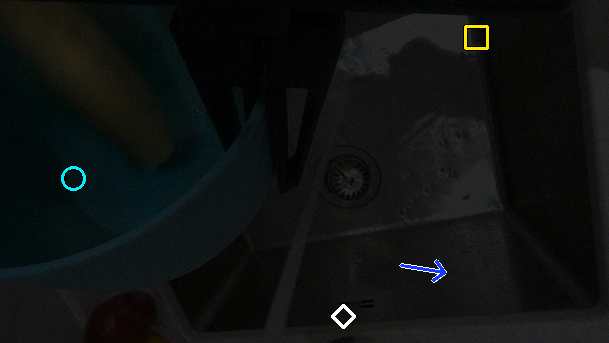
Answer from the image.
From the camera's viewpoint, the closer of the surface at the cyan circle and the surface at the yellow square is the surface at the cyan circle.
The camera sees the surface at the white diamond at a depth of 39.3 centimeters.
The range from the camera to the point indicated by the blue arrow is 40.5 centimeters.
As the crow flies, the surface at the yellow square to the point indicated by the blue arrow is 32.0 centimeters.
